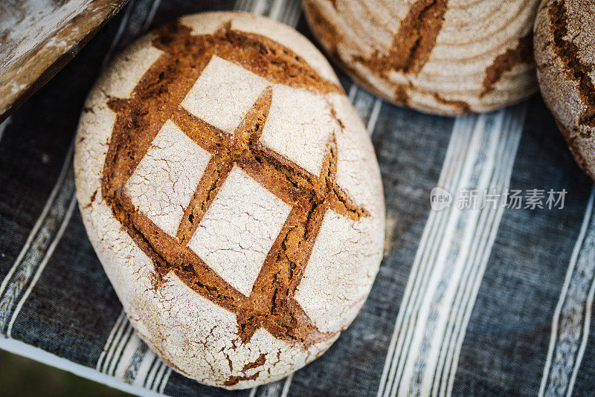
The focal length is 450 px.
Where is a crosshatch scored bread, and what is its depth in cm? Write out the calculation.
Location: (229, 196)
Endpoints: (187, 18), (271, 381)
Apparent span = √((271 − 187)² + (381 − 18)²) = 373 px
Real span ≈ 26.0 cm
Distance = focal length × real span ÷ apparent span = 450 × 26.0 ÷ 373 = 31.4 cm
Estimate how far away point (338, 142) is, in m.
0.330
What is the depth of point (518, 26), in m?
0.345
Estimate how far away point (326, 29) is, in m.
0.376
